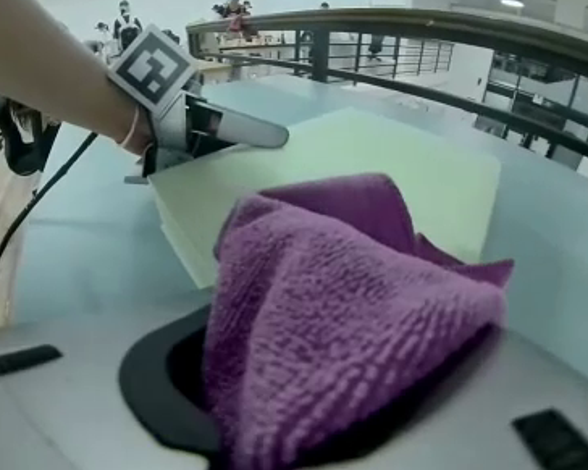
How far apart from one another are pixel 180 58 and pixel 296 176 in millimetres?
153

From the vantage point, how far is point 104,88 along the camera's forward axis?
0.487 ft

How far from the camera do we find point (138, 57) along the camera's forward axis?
14.9 centimetres

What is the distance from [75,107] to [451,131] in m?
0.645

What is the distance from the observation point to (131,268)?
0.685 ft

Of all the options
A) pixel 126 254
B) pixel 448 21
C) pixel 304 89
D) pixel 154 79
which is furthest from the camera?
pixel 304 89

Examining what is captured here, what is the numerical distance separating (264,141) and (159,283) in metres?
0.169

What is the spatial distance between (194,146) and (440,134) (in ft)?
1.587

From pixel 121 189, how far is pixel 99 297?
0.550 feet

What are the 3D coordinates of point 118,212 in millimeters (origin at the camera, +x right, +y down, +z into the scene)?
(-210, -16, 256)

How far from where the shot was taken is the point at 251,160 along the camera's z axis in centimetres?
22.7

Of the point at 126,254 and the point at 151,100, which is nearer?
the point at 151,100

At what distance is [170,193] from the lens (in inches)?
7.42

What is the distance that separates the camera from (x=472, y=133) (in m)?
0.459

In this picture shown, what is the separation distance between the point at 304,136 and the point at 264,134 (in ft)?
0.197

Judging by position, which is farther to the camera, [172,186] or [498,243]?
[498,243]

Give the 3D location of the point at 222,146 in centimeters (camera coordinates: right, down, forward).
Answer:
(-7.7, -9.2, 23.9)

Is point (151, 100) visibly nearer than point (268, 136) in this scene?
Yes

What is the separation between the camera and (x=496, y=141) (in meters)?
0.431

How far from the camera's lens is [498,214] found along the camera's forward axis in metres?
0.267

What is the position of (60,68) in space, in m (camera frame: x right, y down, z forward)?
(-0.189, -0.117, 0.113)

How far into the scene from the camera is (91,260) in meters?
0.206

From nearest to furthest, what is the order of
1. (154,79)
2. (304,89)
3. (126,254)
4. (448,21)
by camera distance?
(154,79)
(126,254)
(448,21)
(304,89)
